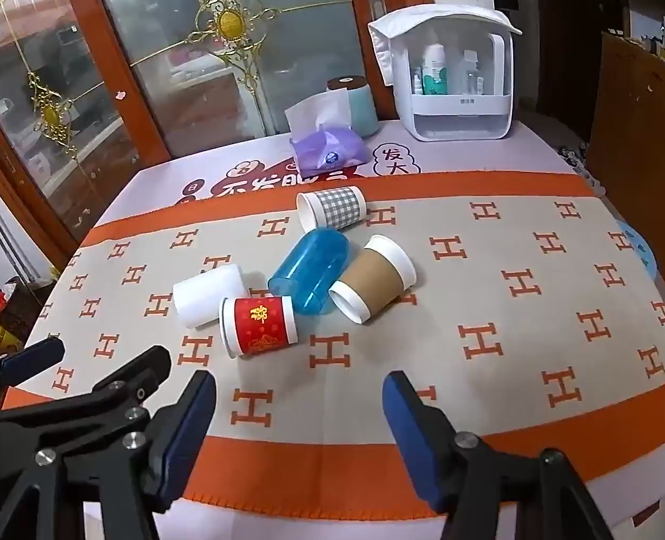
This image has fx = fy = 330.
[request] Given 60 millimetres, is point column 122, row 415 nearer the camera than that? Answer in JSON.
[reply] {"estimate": false}
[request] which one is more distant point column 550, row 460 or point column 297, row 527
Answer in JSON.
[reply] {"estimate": "point column 297, row 527"}
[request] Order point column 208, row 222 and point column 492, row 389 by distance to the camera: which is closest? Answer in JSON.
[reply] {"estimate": "point column 492, row 389"}
